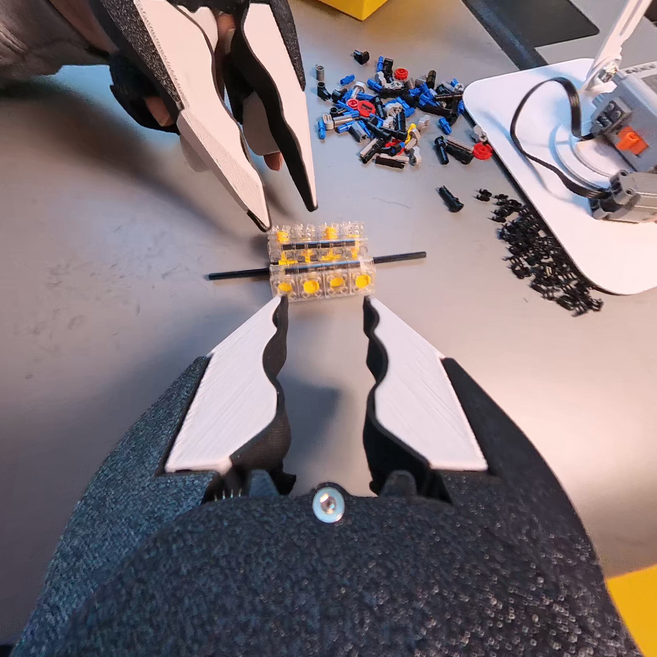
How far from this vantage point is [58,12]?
0.164m

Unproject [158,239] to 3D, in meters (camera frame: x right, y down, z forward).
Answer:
(-0.124, -0.065, 0.201)

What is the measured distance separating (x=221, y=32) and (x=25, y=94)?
0.228 metres

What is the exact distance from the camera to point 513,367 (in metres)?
0.176

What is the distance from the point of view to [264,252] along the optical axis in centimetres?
20.0

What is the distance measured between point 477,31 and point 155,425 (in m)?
0.445

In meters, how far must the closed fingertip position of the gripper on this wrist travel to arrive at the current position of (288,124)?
0.107

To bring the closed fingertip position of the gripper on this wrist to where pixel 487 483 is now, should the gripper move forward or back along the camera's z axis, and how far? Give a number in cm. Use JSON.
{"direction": "back", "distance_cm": 9.3}

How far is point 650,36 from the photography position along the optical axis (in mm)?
290

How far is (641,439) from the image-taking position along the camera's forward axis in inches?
6.44

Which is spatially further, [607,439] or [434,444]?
[607,439]

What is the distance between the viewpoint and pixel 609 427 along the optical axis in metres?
0.165

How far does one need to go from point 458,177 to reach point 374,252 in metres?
0.101

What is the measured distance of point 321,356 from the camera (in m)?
0.177

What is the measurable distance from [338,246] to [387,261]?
4.1cm

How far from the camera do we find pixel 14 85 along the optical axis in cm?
23.9

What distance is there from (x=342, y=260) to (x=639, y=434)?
206mm

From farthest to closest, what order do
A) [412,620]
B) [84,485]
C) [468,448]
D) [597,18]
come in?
[597,18]
[84,485]
[468,448]
[412,620]

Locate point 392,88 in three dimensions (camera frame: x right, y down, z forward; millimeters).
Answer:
(57, -215, 247)

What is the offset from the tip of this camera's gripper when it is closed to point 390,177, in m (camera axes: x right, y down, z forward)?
(0.050, -0.108, 0.071)

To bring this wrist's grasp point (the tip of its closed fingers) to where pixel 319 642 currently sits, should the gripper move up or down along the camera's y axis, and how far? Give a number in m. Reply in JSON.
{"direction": "down", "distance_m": 0.057}

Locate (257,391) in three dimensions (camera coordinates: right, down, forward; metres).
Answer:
(-0.021, 0.019, 0.081)

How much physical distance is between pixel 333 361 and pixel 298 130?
0.463 feet

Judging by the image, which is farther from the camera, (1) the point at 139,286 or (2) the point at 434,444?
(1) the point at 139,286

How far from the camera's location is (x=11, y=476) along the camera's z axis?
151mm

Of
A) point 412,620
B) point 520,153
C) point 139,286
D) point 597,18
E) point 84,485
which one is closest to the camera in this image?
point 412,620

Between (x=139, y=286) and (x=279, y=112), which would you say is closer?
(x=279, y=112)
